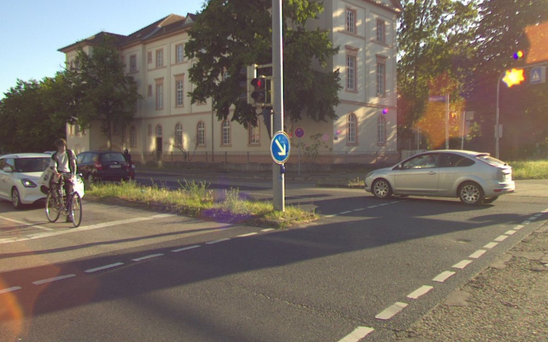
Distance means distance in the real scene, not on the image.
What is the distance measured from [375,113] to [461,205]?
79.0ft

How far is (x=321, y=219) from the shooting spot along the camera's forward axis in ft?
31.3

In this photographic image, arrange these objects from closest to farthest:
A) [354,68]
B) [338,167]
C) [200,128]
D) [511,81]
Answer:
[338,167] → [354,68] → [511,81] → [200,128]

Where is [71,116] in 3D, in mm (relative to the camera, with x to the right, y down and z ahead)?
(-20111, -5324, 45609)

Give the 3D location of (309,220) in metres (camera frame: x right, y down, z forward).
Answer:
(0.74, 0.98, 9.45)

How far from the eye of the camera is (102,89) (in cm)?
4407

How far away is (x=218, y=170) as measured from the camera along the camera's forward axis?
33611 mm

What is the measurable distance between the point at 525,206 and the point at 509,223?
3.50 metres

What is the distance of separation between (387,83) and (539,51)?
1156 centimetres

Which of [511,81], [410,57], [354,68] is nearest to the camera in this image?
[354,68]

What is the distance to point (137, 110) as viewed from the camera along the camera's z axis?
160 ft

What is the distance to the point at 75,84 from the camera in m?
44.1

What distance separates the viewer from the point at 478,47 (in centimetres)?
4169

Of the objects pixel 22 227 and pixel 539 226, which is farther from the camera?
pixel 22 227

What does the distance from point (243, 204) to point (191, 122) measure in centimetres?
3314

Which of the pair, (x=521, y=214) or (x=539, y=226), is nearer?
(x=539, y=226)

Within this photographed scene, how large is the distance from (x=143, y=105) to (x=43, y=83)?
65.0 ft

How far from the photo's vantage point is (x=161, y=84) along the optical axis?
152ft

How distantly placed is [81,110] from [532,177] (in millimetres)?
42101

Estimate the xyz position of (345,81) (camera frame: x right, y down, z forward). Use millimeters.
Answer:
(5117, -6236, 32462)

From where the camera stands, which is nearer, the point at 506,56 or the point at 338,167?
the point at 338,167

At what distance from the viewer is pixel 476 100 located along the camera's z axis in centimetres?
3700

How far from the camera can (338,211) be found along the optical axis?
10.8m
